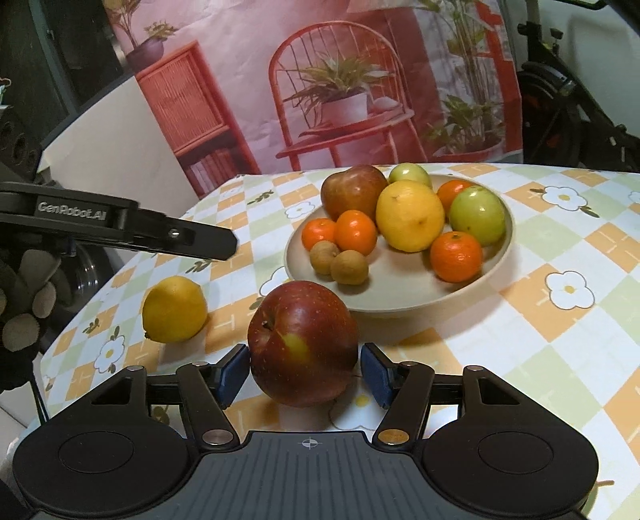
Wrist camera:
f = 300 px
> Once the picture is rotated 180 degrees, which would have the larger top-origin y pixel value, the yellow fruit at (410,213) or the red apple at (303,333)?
the yellow fruit
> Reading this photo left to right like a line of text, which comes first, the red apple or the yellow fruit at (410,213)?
the red apple
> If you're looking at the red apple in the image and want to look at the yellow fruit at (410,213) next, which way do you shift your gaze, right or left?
right
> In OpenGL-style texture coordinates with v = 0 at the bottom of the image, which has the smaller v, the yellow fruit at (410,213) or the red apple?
the red apple
